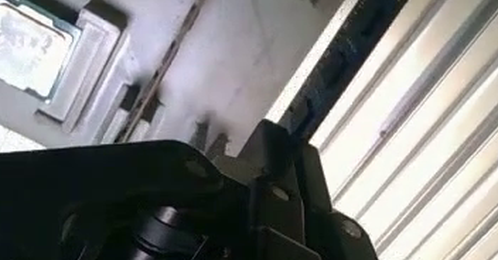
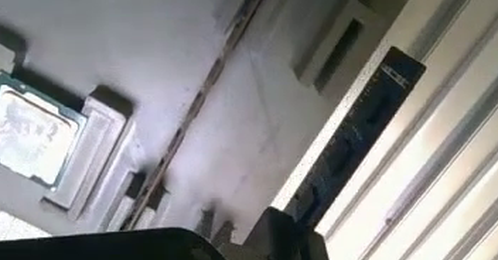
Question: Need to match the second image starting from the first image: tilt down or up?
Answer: Up.

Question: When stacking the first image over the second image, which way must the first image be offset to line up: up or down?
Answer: Down.

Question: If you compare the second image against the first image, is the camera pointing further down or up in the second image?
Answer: Up.

